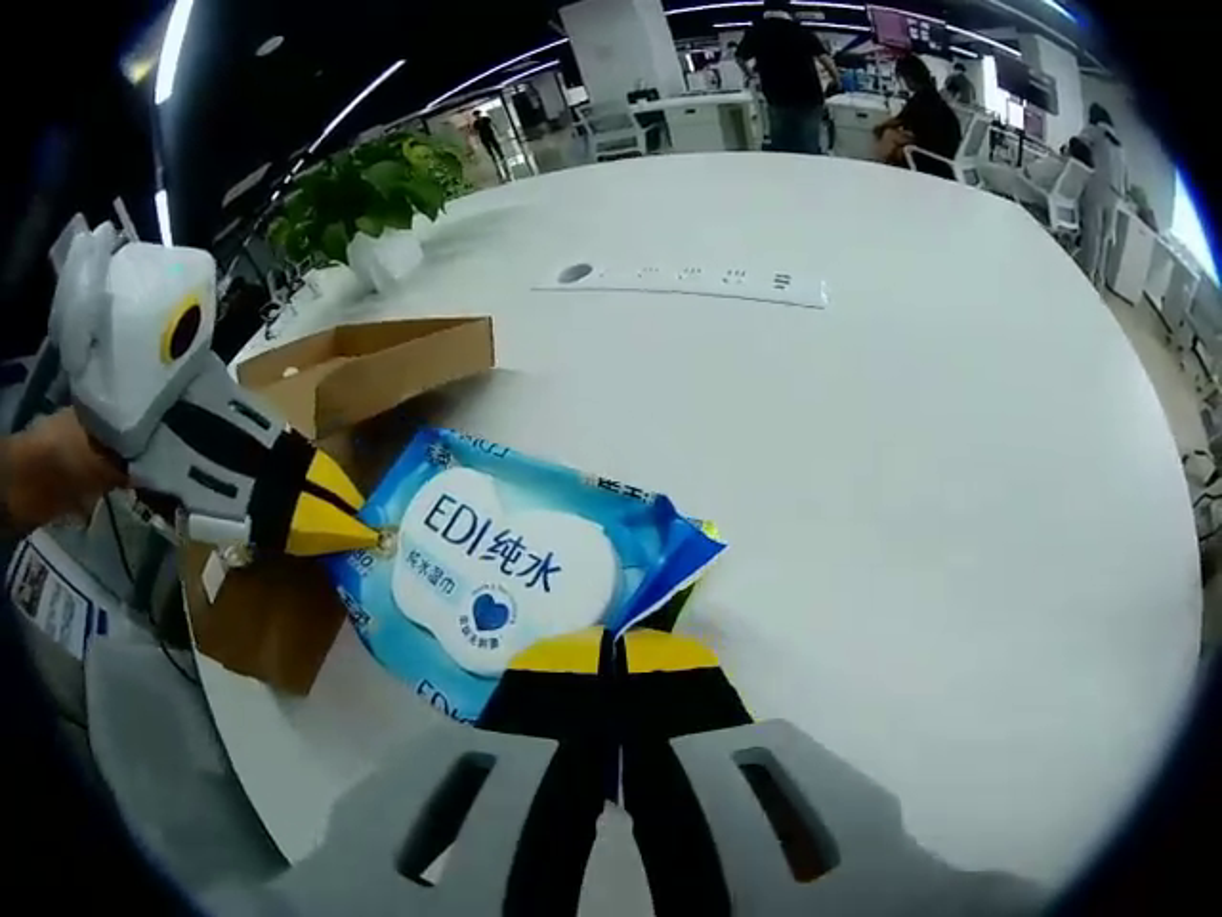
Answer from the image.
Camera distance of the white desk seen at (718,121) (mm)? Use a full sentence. From the viewpoint of this photo, the white desk seen at (718,121) is 1997 mm away.
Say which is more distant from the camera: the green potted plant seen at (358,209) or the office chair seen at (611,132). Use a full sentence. In this photo, of the green potted plant seen at (358,209) and the office chair seen at (611,132), the more distant one is the office chair.
